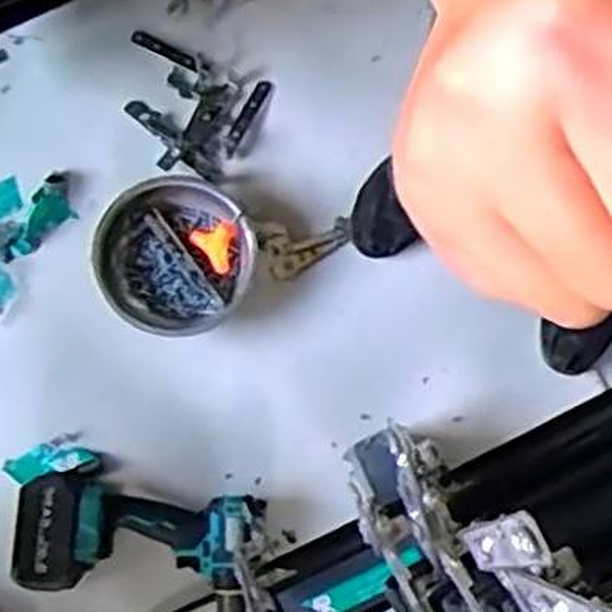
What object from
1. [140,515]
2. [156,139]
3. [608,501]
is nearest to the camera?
[608,501]

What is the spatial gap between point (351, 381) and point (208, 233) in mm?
242

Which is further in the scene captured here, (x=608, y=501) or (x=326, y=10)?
(x=326, y=10)

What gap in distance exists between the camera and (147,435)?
109.5cm

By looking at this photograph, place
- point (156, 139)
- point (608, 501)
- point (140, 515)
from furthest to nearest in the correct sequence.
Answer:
point (156, 139) > point (140, 515) > point (608, 501)

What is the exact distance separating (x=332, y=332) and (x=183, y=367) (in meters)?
0.181

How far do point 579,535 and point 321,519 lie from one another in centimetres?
60.0

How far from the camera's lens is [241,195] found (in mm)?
1168

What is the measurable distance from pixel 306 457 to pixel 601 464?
0.523 metres

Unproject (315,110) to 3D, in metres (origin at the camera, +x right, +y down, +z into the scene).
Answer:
(0.012, -0.244, 1.201)

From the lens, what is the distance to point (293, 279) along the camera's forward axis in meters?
1.137

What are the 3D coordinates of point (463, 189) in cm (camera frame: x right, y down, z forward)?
(3.2, -2.4, 19.4)

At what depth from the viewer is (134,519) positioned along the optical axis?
1.044 metres

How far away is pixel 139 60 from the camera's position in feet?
3.899

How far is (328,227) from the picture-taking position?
1163 mm

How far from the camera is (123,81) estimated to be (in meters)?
1.183

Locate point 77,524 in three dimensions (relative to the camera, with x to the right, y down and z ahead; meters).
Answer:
(-0.243, 0.233, 1.009)

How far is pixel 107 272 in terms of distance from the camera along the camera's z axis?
1113 millimetres

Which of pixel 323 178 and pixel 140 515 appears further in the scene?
pixel 323 178

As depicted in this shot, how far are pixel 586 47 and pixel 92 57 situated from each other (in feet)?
3.564

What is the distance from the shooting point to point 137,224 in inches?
44.45

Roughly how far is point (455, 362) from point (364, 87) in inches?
14.51

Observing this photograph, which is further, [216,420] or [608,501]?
[216,420]
